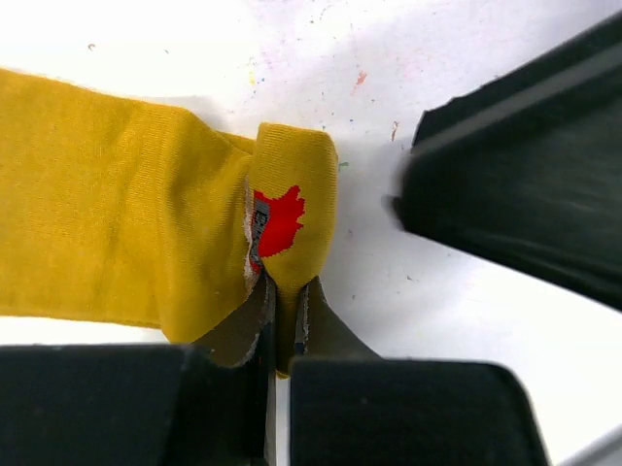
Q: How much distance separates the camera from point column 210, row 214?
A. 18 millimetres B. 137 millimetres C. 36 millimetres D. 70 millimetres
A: B
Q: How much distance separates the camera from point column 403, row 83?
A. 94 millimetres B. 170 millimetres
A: B
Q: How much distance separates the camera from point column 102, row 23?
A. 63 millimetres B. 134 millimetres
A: B
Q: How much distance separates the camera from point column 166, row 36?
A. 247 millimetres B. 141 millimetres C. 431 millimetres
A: B
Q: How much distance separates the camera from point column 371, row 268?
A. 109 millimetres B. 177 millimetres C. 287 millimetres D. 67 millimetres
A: B
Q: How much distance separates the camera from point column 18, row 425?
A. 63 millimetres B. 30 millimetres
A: B
